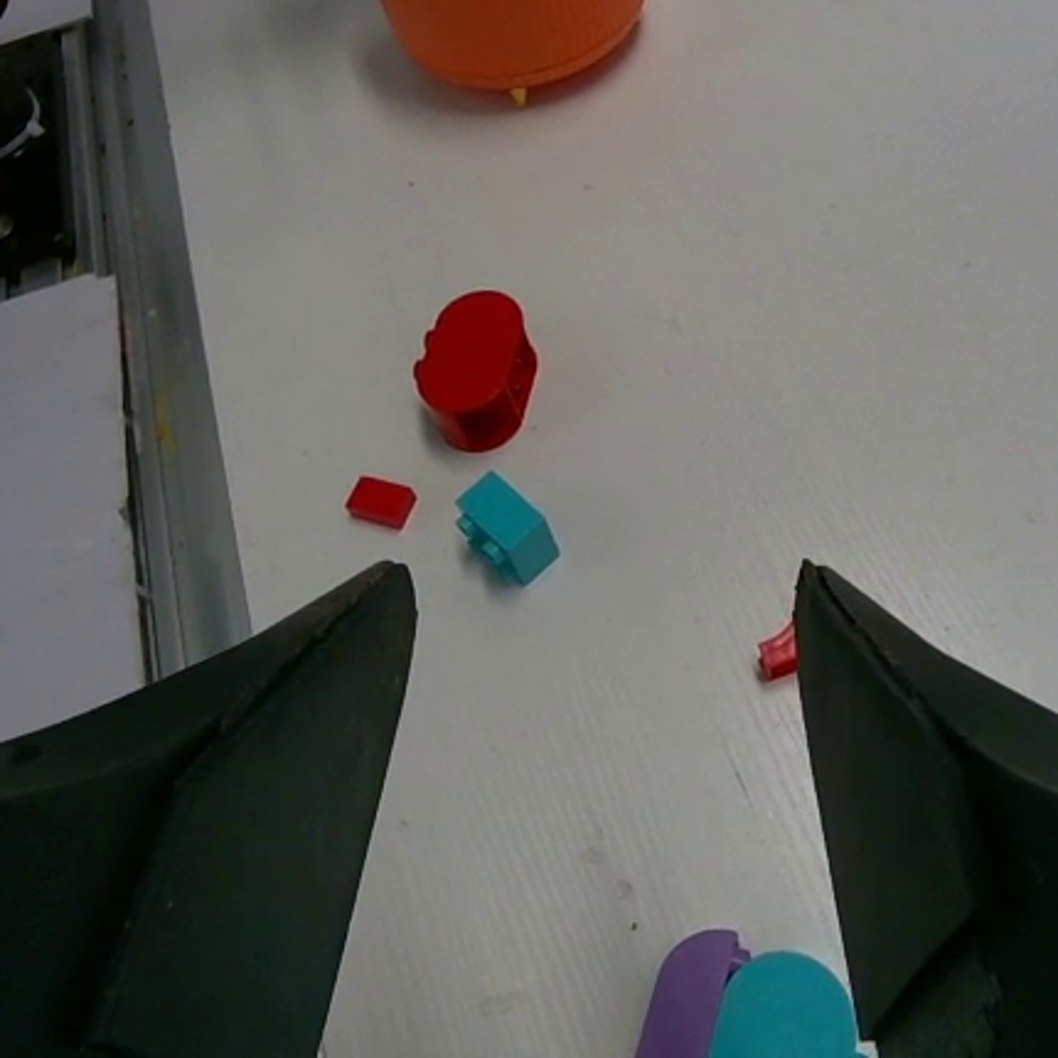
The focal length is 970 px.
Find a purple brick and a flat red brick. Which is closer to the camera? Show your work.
Purple brick: pixel (692, 997), depth ≈ 27.2 cm
Flat red brick: pixel (380, 500), depth ≈ 39.8 cm
Depths: 27.2 < 39.8
Answer: purple brick
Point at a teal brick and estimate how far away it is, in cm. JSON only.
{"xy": [786, 1010], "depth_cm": 26.7}
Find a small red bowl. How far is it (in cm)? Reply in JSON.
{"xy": [476, 370], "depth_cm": 39.7}
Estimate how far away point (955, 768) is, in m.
0.077
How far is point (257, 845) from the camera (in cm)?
9.2
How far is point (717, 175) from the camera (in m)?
0.481
